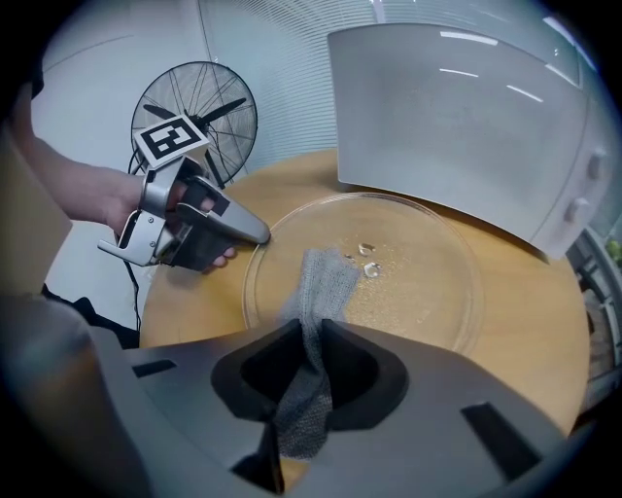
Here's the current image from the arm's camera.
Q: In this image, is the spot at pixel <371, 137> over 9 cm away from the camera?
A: Yes.
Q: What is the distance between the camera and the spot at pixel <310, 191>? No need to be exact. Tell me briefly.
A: It's roughly 29 cm from the lens.
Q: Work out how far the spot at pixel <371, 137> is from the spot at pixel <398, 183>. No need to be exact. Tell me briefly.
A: I'd say 8 cm.
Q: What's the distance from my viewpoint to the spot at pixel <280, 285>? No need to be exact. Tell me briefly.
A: Its depth is about 15 cm.
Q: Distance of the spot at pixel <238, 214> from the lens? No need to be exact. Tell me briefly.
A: Approximately 15 cm.
